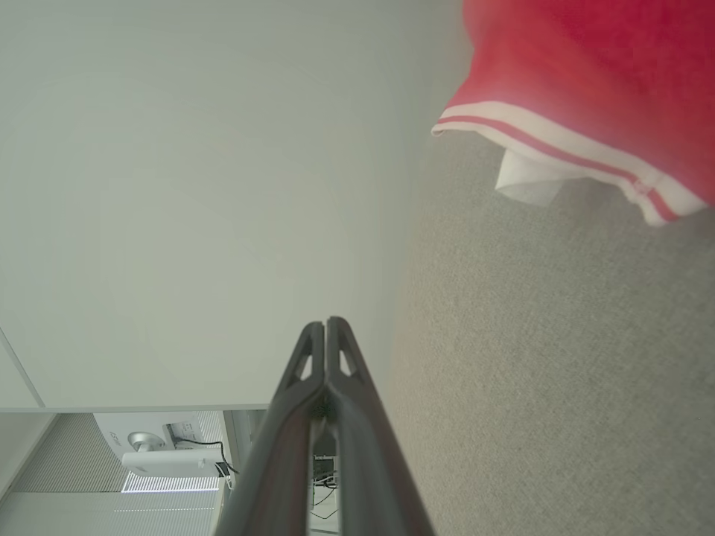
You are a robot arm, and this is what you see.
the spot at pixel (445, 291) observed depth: 33 cm
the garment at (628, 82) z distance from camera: 12 cm
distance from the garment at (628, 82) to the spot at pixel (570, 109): 2 cm
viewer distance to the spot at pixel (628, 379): 16 cm
